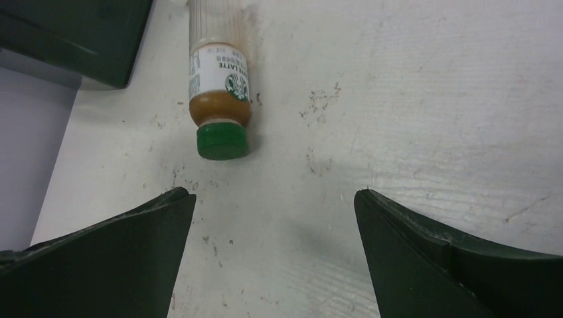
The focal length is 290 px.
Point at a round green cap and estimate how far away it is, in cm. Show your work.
Location: (222, 136)
Edges: (197, 142), (246, 140)
Span in the image = √((246 - 197)² + (142 - 140)²) = 49 px
Actual span ≈ 3.9 cm
Depth = focal length · actual span / span in the image = 290 · 3.9 / 49 = 23.1 cm
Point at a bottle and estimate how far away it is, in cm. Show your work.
Location: (220, 101)
Edges: (190, 80), (247, 80)
Span in the image = 247 - 190 = 57 px
Actual span ≈ 4.8 cm
Depth = focal length · actual span / span in the image = 290 · 4.8 / 57 = 24.4 cm
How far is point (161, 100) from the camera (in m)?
0.371
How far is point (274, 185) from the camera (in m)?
0.231
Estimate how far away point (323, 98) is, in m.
0.221
